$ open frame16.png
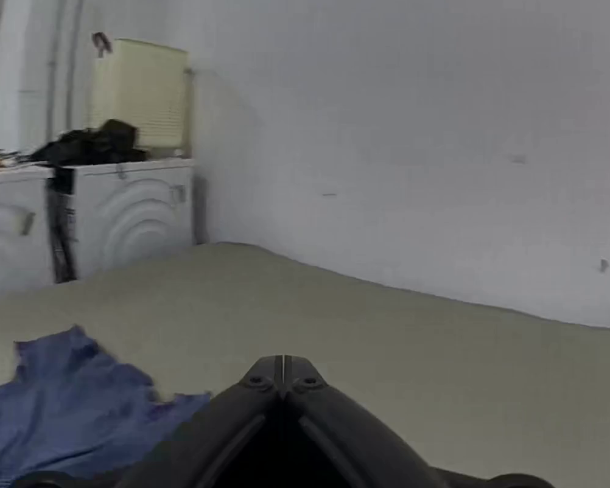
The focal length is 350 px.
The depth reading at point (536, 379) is 0.614 m.
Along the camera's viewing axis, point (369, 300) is 0.991 m out.
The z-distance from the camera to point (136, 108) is 1.195 m.
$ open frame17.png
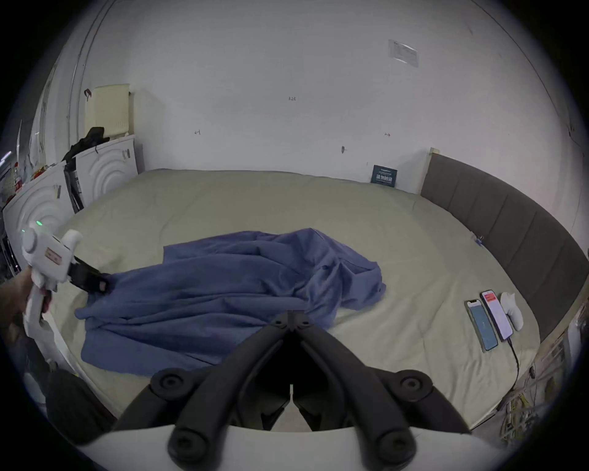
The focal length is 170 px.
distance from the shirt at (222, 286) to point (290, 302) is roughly 0.113 m
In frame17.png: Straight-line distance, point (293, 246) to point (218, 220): 0.253 m.
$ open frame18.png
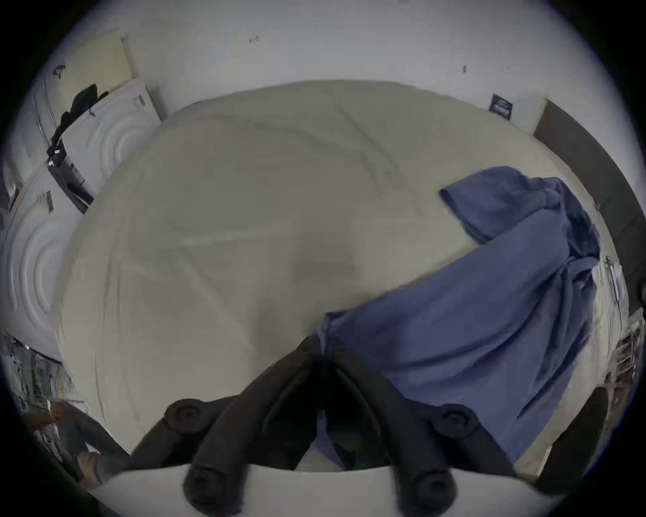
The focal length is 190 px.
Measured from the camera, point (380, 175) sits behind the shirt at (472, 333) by 0.075 m.
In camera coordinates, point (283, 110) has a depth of 0.310 m.
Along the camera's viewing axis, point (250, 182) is 0.193 m out.
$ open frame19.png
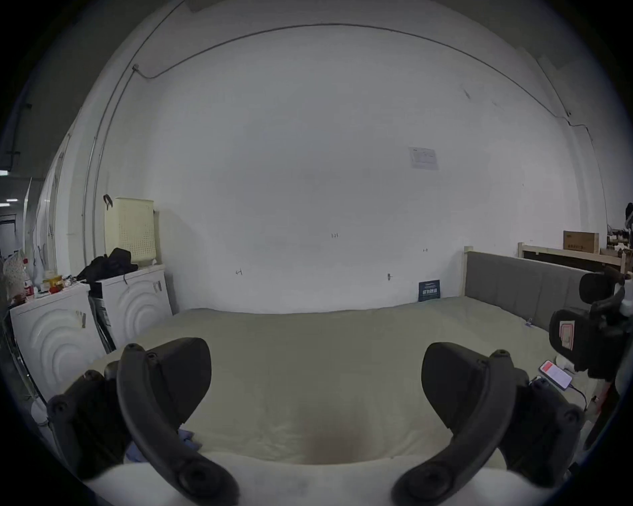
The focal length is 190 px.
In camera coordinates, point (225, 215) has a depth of 1.152 m.
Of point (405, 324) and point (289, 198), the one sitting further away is point (289, 198).
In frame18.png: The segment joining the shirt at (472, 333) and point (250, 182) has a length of 0.256 m.
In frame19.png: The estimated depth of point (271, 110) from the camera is 1.074 m.
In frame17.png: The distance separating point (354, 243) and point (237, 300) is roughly 0.307 m.
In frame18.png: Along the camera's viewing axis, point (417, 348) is 0.116 m out.
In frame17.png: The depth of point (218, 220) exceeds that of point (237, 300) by 0.216 m.
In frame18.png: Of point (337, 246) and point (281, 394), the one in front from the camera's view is point (281, 394).
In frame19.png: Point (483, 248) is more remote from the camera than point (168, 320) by 0.188 m.
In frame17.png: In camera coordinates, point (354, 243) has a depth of 0.421 m.
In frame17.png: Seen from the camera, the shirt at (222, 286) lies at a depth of 0.262 m.
